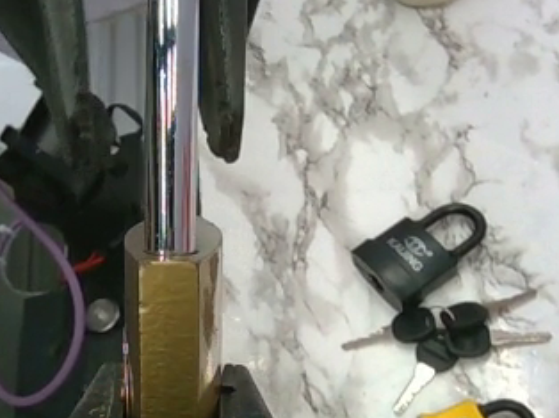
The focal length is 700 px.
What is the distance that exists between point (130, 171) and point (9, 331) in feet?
0.570

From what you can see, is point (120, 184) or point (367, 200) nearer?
point (367, 200)

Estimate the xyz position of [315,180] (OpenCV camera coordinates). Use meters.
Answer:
(0.028, -0.022, 0.569)

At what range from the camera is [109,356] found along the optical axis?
20.51 inches

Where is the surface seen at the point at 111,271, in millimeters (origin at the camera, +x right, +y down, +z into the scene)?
(-138, 51, 564)

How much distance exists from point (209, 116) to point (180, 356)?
0.166ft

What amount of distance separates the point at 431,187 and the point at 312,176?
0.094 m

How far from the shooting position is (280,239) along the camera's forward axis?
21.46 inches

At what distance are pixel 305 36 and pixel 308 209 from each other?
0.195m

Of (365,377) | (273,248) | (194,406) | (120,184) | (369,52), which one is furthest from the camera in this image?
(369,52)

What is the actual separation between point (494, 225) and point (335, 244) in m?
0.111

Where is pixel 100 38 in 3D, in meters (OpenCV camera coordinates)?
(-0.193, -0.183, 0.760)

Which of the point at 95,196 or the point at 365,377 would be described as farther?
the point at 95,196

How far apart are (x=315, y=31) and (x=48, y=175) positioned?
0.303 meters

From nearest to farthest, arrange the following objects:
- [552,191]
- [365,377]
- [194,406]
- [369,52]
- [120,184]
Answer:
[194,406], [365,377], [552,191], [120,184], [369,52]

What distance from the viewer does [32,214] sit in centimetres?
52.5

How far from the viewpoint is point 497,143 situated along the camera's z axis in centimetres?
54.3

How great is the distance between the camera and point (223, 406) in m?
0.113

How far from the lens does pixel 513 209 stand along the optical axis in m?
0.507

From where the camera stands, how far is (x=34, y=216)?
528 mm

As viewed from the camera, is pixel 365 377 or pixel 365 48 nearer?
pixel 365 377

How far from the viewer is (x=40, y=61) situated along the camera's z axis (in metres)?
0.153

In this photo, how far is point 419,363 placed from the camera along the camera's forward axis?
0.456 m
